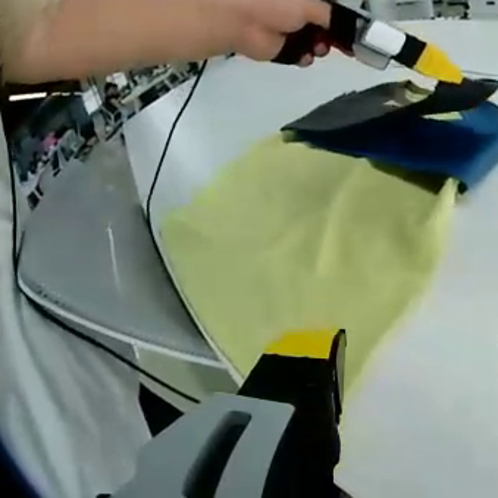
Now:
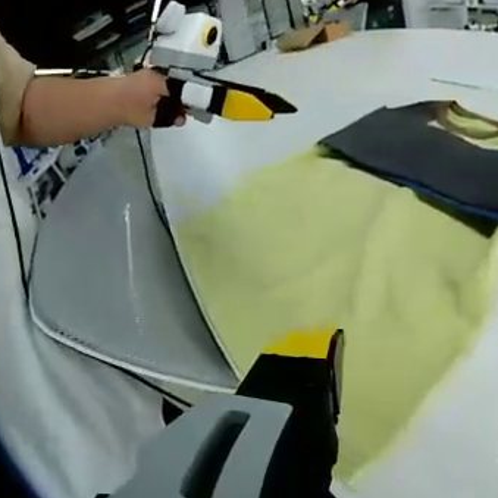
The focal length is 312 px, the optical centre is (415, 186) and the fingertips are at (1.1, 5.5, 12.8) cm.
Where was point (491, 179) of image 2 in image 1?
[441, 143]
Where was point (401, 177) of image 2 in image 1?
[358, 150]
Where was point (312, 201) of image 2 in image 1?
[276, 181]
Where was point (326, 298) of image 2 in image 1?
[291, 263]
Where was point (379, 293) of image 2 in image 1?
[336, 252]
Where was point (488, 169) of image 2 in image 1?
[438, 134]
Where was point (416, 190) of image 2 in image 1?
[371, 160]
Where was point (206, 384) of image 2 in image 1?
[180, 352]
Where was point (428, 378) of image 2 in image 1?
[380, 325]
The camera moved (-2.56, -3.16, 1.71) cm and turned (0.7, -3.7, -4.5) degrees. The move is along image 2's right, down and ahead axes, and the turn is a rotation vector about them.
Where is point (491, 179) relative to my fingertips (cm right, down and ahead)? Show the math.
Same point in image 1: (441, 143)
Lens distortion: small
Without the rotation = (441, 143) rotated by (-0.7, 3.7, 4.5) degrees = (465, 150)
Shift in y = 150 - 179 = -29 px
Pixels from centre = 150 - 186 = -36 px
Depth = (focal length * move down - pixels from centre * move ahead) / shift = (312 * (-3.16) - (-36) * 1.71) / (-29) = (-985.92 - (-61.56)) / (-29) = -924.36 / (-29) = 31.9 cm
Right of the camera: about 7.9 cm
Down from the camera: about -0.6 cm
Offset = (right, down, depth) - fingertips = (7.9, -0.6, 31.9) - (1.1, 5.5, 12.8) = (6.8, -6.1, 19.1) cm
Between the fingers? no
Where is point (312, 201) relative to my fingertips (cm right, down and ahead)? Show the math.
Same point in image 1: (276, 181)
Lens distortion: too large to triangulate
Estimated depth: about 33.7 cm
Right of the camera: about -11.7 cm
Down from the camera: about 1.8 cm
Offset = (right, down, depth) - fingertips = (-11.7, 1.8, 33.7) - (1.1, 5.5, 12.8) = (-12.8, -3.7, 20.9) cm
Between the fingers? no
